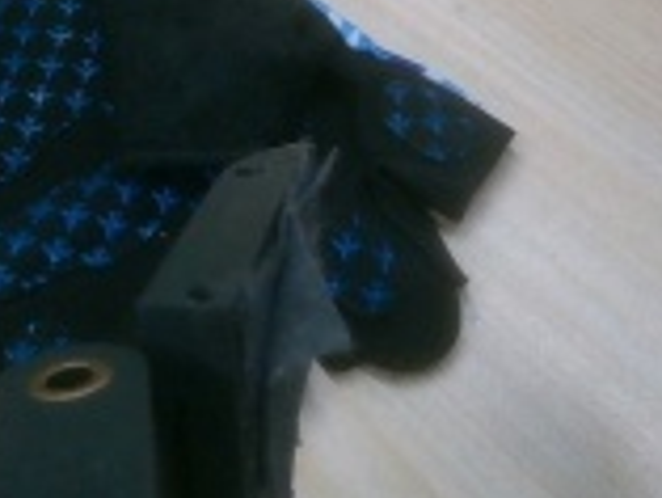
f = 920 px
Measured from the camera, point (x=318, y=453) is 0.145 meters away.
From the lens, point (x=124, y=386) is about 0.071 meters away.
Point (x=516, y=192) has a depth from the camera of 0.160 meters.
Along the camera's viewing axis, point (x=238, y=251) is 0.079 meters out.
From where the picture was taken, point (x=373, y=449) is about 0.145 meters away.
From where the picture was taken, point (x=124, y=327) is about 0.152 meters away.
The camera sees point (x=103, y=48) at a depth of 0.174 meters.
